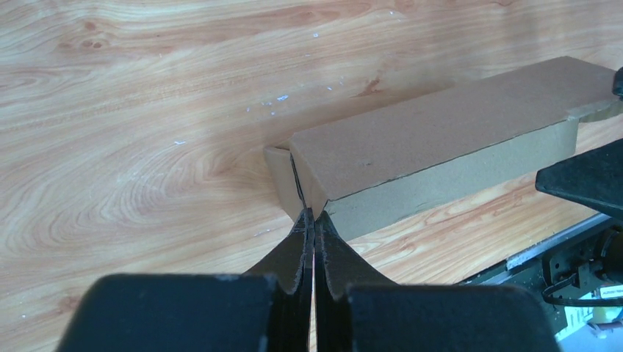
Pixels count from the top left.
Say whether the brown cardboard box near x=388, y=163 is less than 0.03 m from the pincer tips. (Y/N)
N.
